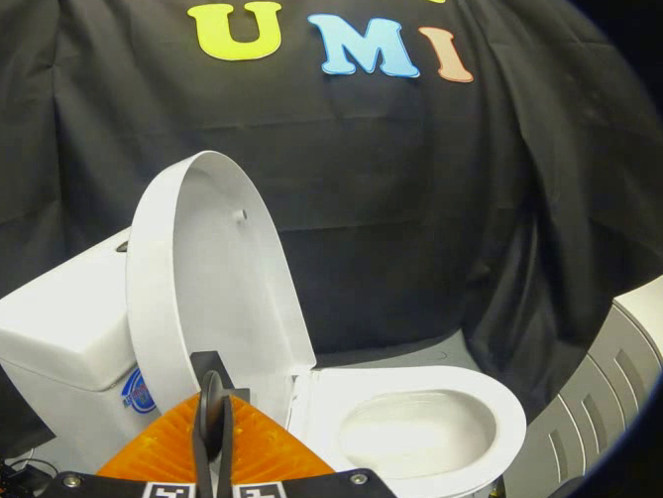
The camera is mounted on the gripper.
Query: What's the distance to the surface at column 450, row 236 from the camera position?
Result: 4.2 feet
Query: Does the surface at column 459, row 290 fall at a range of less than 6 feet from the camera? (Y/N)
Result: Y
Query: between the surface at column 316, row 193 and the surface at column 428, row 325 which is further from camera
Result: The surface at column 428, row 325
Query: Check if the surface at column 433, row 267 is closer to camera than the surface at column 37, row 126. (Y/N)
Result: N
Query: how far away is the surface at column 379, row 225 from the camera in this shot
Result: 3.9 feet
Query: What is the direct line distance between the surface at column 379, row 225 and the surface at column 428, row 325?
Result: 2.0 feet
